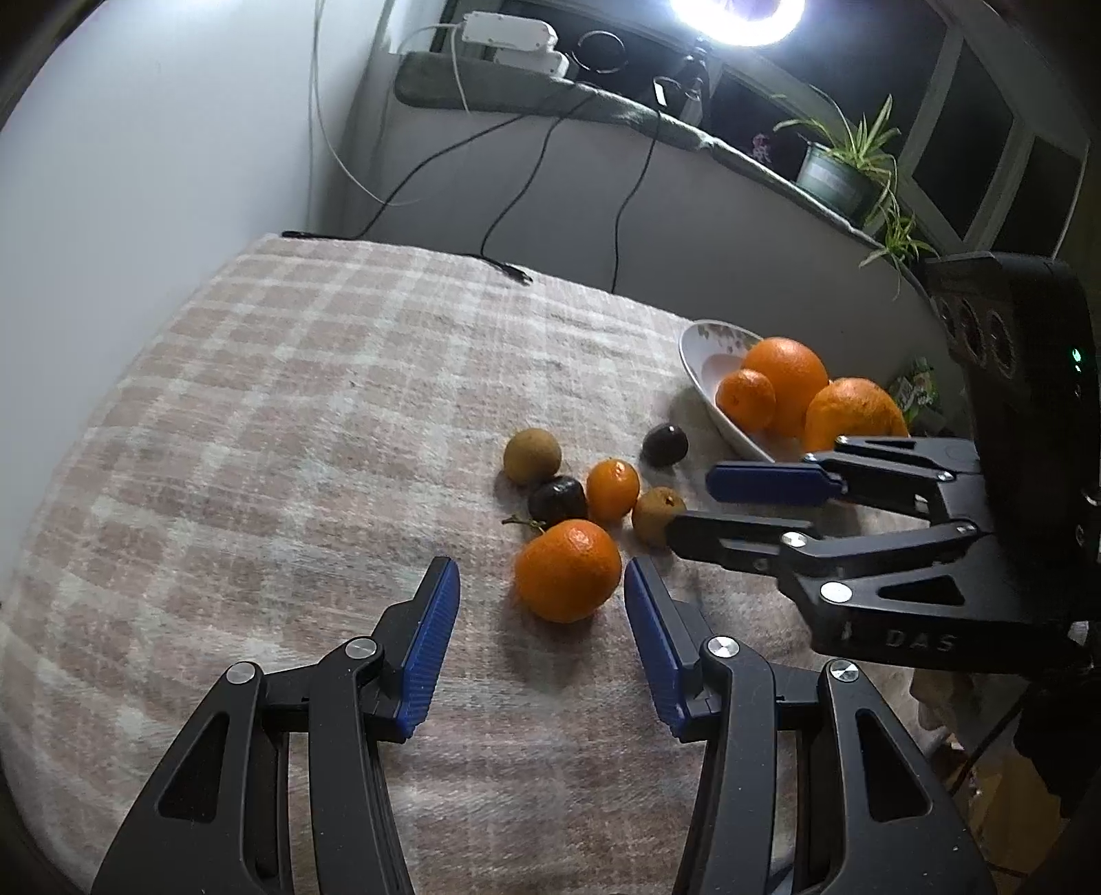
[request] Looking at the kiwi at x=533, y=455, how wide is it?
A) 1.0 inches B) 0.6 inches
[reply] A
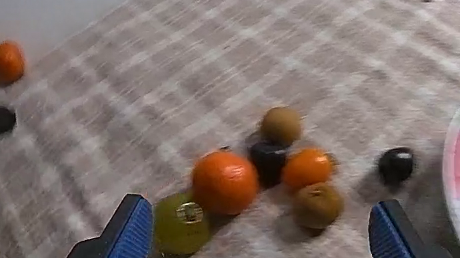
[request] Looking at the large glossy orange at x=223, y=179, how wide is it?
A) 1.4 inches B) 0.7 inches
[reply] A
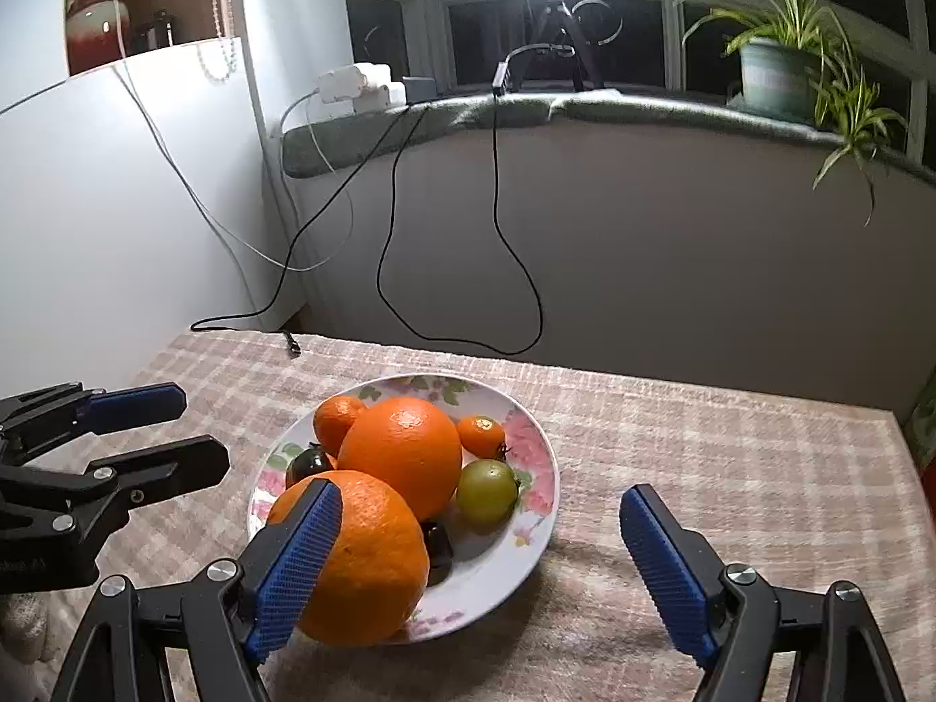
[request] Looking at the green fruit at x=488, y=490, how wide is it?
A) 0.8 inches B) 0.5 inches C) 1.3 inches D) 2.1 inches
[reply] C
